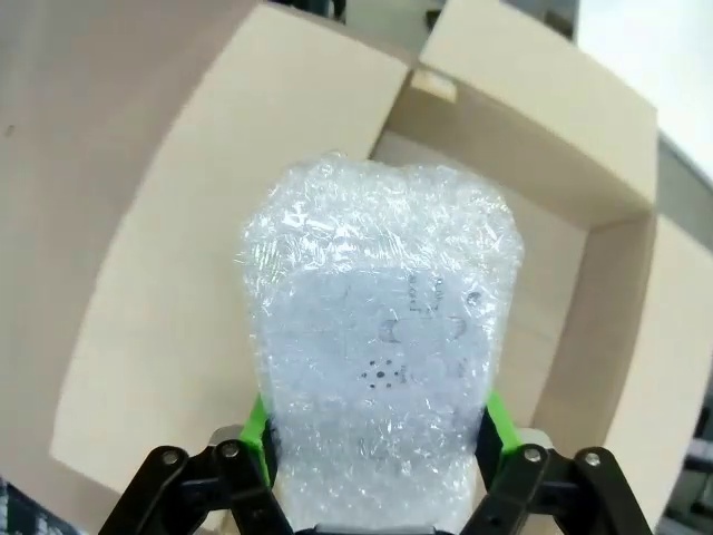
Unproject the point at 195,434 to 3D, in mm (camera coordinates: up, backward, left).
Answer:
(-91, -211, 93)

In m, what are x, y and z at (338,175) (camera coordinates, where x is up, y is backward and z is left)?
(0.030, -0.115, 0.005)

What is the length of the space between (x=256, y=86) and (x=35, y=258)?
0.923ft

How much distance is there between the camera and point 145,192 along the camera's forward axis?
0.692 ft

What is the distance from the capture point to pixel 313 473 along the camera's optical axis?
132 mm

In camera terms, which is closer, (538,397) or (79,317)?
(79,317)

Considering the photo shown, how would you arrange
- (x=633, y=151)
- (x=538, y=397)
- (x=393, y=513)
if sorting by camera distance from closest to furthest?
(x=393, y=513), (x=633, y=151), (x=538, y=397)

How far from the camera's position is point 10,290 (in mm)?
299

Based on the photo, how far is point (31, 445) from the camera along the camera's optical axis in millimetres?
288

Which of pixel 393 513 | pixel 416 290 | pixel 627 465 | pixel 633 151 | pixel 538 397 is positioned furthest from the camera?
pixel 538 397

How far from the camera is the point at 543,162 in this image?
1.021ft

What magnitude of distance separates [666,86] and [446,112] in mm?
496

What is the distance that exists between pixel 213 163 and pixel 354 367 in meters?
0.165

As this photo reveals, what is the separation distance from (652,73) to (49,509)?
99.7cm

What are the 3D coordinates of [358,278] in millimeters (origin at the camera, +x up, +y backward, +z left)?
(0, -108, -1)

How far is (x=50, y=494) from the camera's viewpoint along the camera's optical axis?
28.6 centimetres

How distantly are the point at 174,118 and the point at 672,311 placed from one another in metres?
0.489

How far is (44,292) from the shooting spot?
306 mm

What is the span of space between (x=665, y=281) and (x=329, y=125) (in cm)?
30.5

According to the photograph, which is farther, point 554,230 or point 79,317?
point 554,230

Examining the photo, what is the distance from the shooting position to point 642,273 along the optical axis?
286mm

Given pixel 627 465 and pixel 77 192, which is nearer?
pixel 627 465

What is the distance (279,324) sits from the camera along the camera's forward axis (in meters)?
0.113
